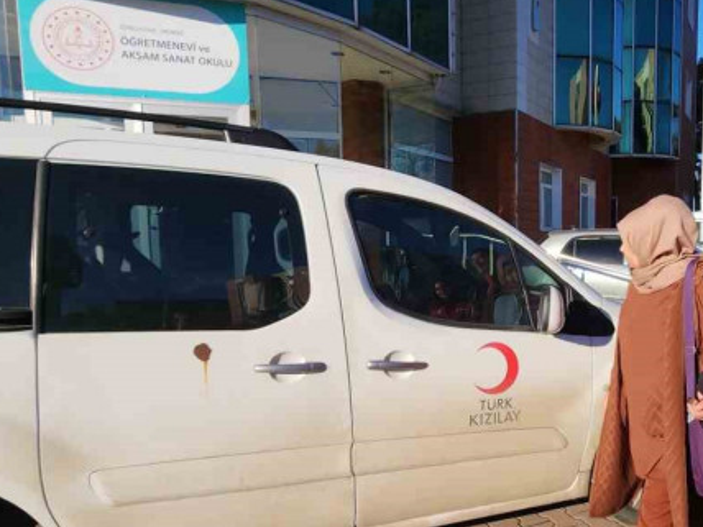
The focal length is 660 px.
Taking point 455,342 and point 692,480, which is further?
point 455,342

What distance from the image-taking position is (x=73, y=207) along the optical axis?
2.50 m

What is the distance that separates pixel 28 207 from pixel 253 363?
0.88m

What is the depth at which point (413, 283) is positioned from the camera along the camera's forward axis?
2855 mm

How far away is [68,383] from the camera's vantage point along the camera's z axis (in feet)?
7.67

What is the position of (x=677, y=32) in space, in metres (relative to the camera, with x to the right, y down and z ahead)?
(10.35, -7.43, 19.66)

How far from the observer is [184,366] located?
2.42 metres

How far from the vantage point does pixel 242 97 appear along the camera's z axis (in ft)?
27.0

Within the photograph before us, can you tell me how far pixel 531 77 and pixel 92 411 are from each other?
46.4 feet

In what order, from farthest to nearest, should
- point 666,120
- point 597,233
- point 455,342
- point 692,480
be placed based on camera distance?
point 666,120
point 597,233
point 455,342
point 692,480

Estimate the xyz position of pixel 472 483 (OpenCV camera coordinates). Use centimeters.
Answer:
(53, 96, 280)

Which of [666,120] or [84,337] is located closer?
[84,337]

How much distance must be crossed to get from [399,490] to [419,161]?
11743 mm

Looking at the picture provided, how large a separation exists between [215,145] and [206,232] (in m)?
0.35

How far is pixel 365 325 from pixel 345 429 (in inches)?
15.8

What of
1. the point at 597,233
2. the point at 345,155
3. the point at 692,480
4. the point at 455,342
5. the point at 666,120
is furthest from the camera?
the point at 666,120

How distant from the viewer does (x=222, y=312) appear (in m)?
2.53

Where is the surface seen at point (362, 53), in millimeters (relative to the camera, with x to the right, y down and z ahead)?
(218, -3094, 10015)

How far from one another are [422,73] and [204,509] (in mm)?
9996

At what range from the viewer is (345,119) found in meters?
12.3

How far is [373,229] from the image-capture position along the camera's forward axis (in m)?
2.83

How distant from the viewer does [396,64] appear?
35.2ft
